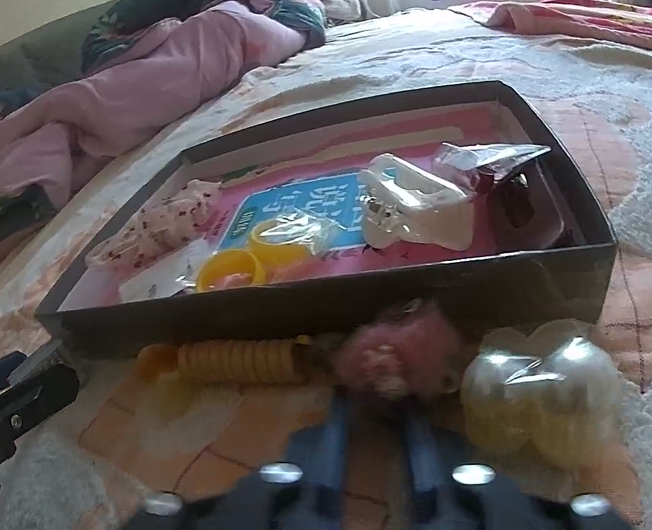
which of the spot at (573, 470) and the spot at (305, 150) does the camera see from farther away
the spot at (305, 150)
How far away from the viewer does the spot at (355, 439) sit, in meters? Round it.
0.11 m
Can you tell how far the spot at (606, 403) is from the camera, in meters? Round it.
0.07 m
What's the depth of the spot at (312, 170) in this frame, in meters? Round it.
0.29 m
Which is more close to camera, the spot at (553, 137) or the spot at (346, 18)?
the spot at (553, 137)
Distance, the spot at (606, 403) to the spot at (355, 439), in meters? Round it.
0.08 m
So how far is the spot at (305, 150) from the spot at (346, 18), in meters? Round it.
2.08 m
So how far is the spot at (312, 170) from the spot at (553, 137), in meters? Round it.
0.18 m
